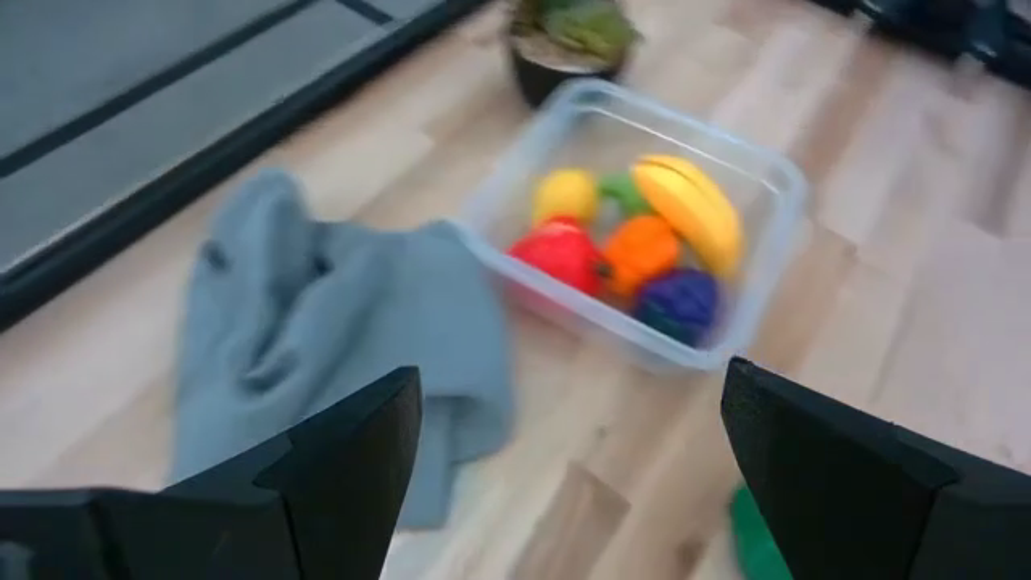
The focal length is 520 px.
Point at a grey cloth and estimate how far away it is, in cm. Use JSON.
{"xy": [327, 303], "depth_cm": 26.3}
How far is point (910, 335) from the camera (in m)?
0.35
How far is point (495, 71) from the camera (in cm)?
46.5
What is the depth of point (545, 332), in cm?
33.7
